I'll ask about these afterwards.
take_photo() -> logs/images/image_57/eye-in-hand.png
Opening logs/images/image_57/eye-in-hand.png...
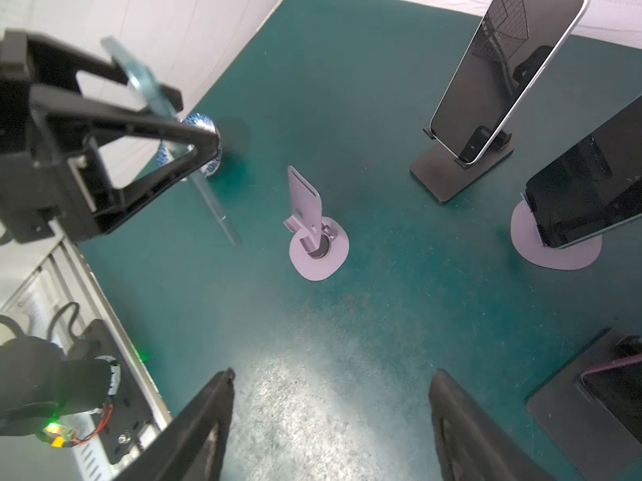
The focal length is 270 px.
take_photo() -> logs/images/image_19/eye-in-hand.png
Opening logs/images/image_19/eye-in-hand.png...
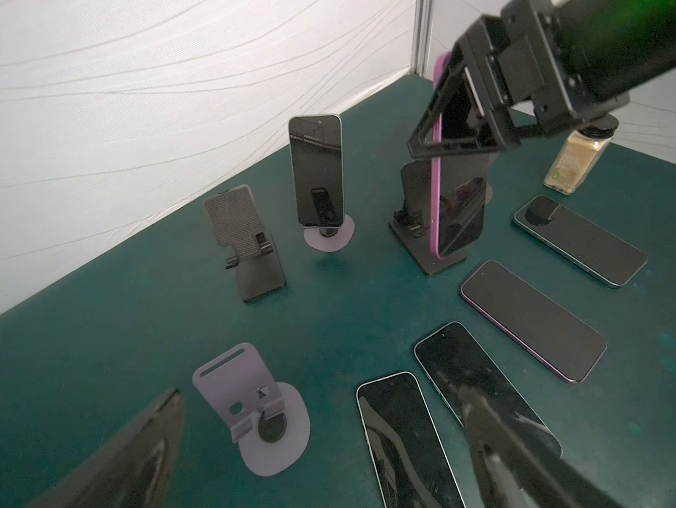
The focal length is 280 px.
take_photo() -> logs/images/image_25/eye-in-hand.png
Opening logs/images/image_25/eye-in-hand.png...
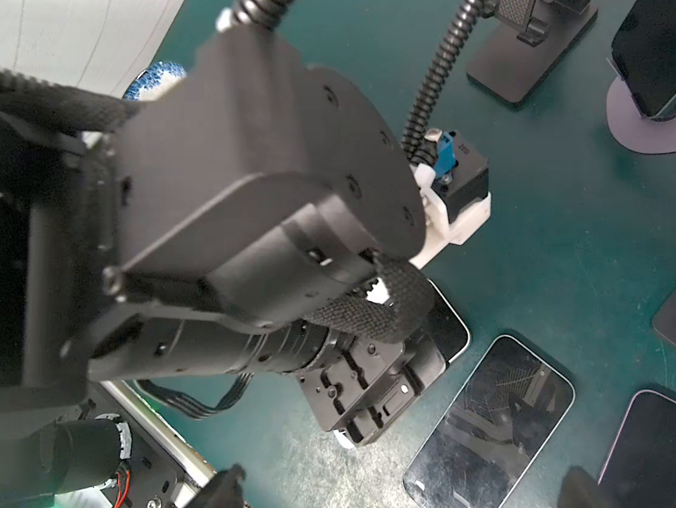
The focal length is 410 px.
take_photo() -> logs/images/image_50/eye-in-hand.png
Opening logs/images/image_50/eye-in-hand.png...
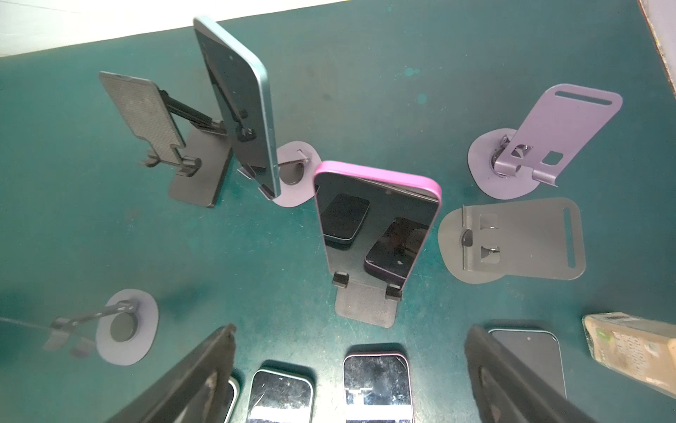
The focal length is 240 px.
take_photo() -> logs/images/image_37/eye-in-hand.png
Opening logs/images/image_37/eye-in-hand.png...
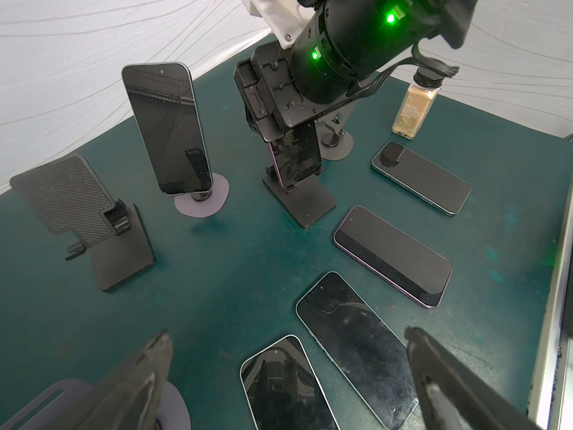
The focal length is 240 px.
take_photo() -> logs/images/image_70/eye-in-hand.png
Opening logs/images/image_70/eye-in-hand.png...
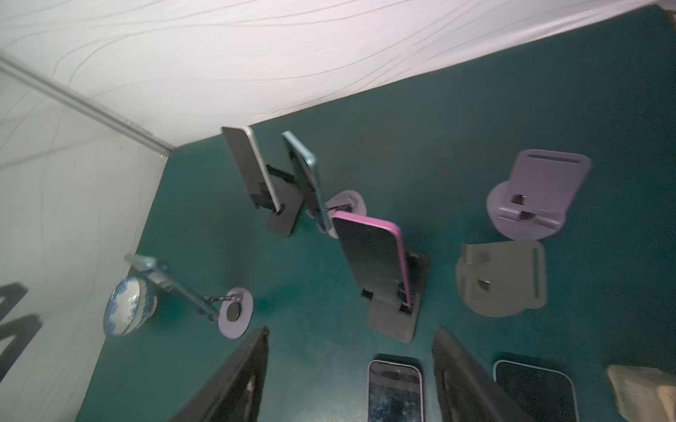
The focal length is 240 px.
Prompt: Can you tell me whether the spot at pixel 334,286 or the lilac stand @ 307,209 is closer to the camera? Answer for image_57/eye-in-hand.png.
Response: The lilac stand @ 307,209.

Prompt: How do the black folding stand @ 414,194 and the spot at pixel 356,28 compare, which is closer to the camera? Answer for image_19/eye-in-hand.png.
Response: The black folding stand @ 414,194.

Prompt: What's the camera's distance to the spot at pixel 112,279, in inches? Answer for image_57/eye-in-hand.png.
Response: 19.4 in.

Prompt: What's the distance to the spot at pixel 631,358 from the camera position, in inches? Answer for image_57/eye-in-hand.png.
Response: 6.9 in.

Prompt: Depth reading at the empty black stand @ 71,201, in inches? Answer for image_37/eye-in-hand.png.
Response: 10.6 in.

